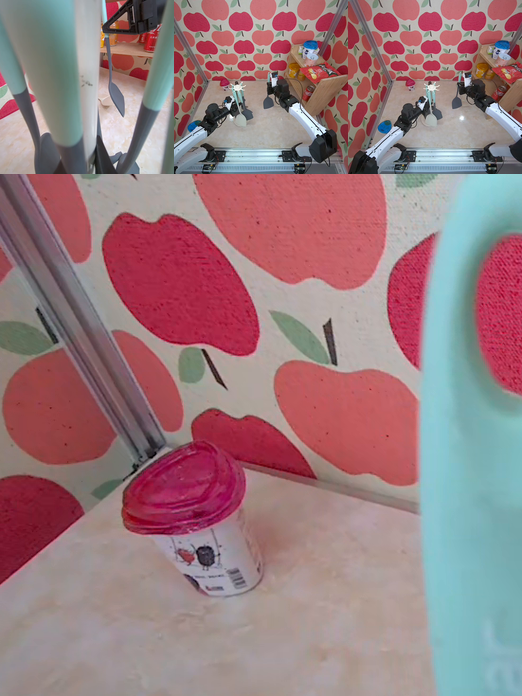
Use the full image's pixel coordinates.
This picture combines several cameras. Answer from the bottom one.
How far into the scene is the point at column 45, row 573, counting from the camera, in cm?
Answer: around 75.1 cm
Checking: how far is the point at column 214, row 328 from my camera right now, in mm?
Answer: around 716 mm
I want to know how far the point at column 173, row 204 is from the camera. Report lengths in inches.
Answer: around 25.9 in
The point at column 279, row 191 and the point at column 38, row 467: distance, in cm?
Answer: around 43.8 cm
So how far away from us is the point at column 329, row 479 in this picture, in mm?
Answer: around 738 mm
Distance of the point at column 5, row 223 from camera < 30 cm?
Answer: no
